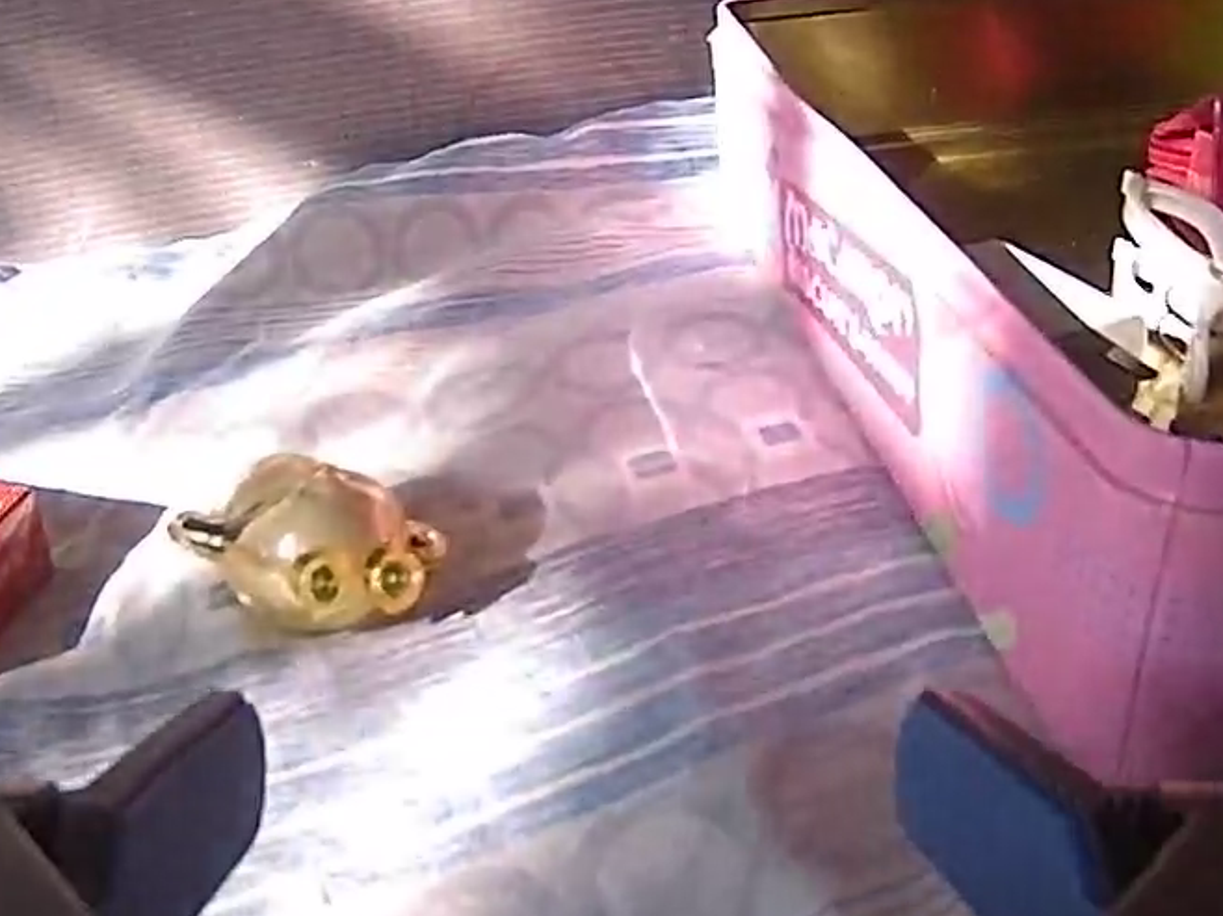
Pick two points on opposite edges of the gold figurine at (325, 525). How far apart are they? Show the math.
Physical size ≈ 3.5 cm
Opposite edges: (253, 609), (368, 477)
Apparent size = √((368 - 253)² + (609 - 477)²) = 175 px
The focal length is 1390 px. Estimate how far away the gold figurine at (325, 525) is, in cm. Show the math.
Distance = focal length × physical size / apparent size = 1390 × 3.5 / 175 = 27.8 cm
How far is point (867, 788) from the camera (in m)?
0.23
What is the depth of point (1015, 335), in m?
0.23
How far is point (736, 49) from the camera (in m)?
0.40
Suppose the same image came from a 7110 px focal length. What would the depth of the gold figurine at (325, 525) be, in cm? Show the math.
Distance = focal length × physical size / apparent size = 7110 × 3.5 / 175 = 142.2 cm
